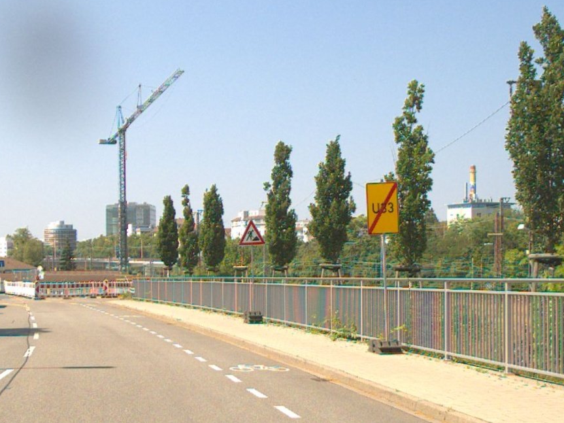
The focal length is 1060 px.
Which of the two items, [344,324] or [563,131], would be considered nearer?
[563,131]

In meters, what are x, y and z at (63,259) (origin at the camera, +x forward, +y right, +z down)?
(72.33, -15.07, 3.19)

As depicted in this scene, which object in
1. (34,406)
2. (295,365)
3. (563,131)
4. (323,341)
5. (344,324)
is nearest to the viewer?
(34,406)

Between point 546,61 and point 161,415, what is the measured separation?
9.47 meters

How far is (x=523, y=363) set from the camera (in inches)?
583

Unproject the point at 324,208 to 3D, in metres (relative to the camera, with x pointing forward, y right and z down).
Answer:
(30.98, 1.24, -0.06)

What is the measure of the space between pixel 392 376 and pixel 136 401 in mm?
4032

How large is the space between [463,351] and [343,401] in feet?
14.7

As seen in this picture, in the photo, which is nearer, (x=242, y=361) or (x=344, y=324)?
(x=242, y=361)

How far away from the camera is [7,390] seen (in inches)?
546

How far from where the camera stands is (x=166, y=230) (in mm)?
65643

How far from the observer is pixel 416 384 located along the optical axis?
1395 cm

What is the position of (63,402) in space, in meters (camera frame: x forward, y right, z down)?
(12.57, -2.65, 2.20)

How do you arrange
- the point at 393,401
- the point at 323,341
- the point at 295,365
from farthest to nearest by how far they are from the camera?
the point at 323,341 → the point at 295,365 → the point at 393,401

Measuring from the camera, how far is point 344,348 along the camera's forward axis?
19.6 m

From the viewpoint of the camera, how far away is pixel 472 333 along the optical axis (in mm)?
16587

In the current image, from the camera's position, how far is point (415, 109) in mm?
24179

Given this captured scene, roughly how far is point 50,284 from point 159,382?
58.9 meters

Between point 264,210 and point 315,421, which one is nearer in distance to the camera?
point 315,421

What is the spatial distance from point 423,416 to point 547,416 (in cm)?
148

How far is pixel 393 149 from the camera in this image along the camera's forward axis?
24230 mm

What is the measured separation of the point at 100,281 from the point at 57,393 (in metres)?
62.1

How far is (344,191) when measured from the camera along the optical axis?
3114 cm
